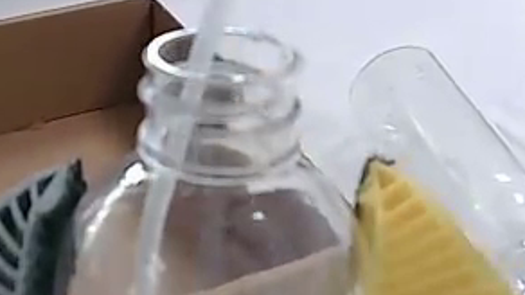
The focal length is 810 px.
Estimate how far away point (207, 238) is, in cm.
10.9
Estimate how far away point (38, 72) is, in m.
0.39
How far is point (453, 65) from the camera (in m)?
0.45
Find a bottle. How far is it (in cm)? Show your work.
Position in the image: (258, 290)
Edge pixels: (67, 256), (355, 256)
Size in the image = 355 - 67 = 288 px
Physical size ~ 4.0 cm
Depth = focal length * physical size / size in the image = 810 * 4.0 / 288 = 11.2 cm
